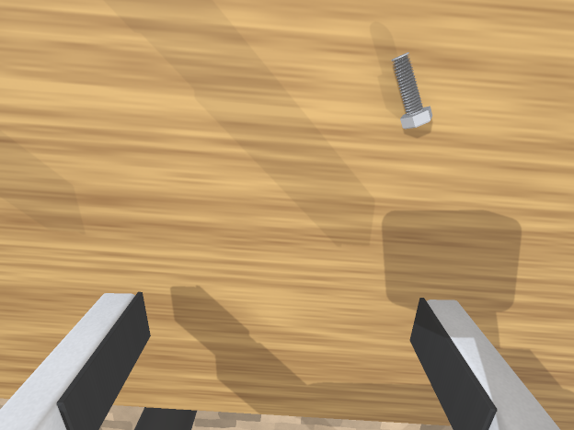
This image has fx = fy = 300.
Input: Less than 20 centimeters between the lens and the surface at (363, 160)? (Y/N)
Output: Y
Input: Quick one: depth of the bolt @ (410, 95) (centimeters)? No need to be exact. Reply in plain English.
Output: Measured from the camera, the bolt @ (410, 95) is 10 centimeters away.
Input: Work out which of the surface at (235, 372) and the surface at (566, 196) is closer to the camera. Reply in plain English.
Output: Out of the surface at (235, 372) and the surface at (566, 196), closest to the camera is the surface at (566, 196).
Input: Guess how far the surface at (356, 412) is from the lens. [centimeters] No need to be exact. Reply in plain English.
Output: The z-distance from the camera to the surface at (356, 412) is 17 centimeters.
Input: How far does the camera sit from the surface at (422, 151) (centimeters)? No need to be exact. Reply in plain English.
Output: Along the camera's viewing axis, the surface at (422, 151) is 12 centimeters out.
